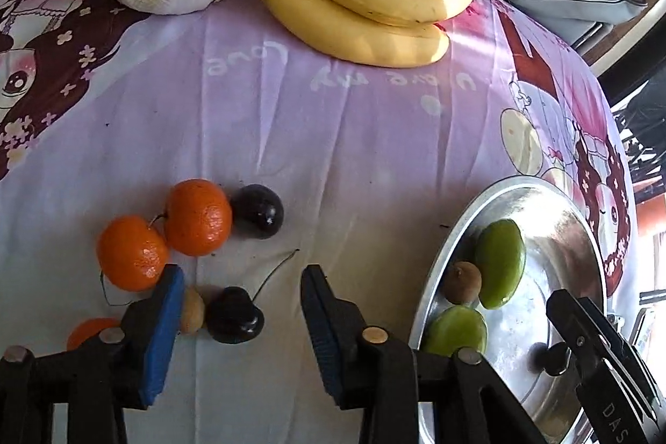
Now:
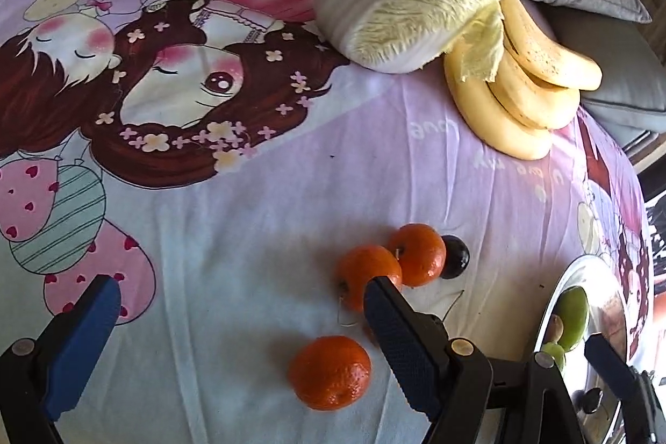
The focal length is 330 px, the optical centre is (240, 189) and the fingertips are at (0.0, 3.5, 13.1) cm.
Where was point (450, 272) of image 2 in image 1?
[261, 230]
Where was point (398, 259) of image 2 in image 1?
[155, 227]
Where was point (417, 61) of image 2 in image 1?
out of view
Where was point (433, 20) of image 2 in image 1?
out of view
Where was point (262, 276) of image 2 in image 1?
[48, 260]
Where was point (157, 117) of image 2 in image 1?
out of view
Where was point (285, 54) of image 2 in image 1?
[75, 31]
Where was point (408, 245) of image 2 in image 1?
[170, 208]
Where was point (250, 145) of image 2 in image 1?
[33, 136]
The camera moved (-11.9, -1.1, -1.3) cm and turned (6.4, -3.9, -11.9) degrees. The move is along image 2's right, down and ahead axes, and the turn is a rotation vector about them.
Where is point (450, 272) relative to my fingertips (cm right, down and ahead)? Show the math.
Match in image 1: (261, 230)
Lens distortion: too large to triangulate
Estimated depth ≈ 17.0 cm
Right of the camera ≈ 13.1 cm
Down from the camera ≈ 5.1 cm
From the fingertips = (right, down, depth) - fingertips = (13.1, 5.1, 17.0) - (0.0, 3.5, 13.1) = (13.1, 1.6, 3.9) cm
Would the fingertips close on that exact spot? no
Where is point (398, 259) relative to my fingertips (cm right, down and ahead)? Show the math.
Match in image 1: (155, 227)
Lens distortion: too large to triangulate
Estimated depth ≈ 16.5 cm
Right of the camera ≈ 8.8 cm
Down from the camera ≈ 3.9 cm
From the fingertips = (right, down, depth) - fingertips = (8.8, 3.9, 16.5) - (0.0, 3.5, 13.1) = (8.8, 0.4, 3.4) cm
Would the fingertips close on that exact spot? no
